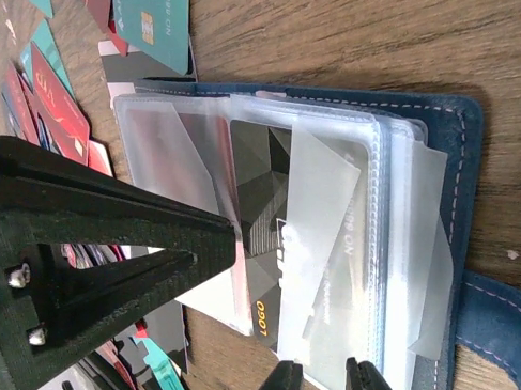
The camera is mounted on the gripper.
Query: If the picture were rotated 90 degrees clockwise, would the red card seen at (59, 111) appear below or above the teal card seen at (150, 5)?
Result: above
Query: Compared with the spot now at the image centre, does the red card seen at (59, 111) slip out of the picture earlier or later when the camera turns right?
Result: earlier
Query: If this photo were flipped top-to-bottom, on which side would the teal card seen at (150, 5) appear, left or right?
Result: left
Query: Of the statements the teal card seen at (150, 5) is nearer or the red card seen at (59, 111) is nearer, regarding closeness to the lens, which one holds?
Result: the teal card is nearer
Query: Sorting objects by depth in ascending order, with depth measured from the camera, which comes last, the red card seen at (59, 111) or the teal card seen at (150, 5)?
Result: the red card
